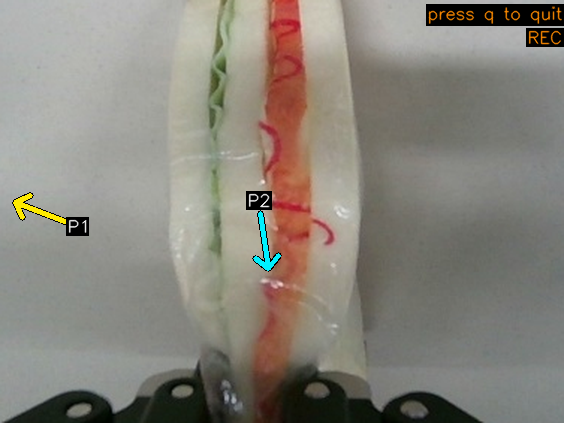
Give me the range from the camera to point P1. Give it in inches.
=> Along the camera's viewing axis, point P1 is 8.9 inches out.
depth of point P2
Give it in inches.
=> The estimated depth of point P2 from the camera is 4.9 inches.
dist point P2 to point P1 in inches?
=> Measured in 3D, the distance from point P2 to point P1 is 5.6 inches.
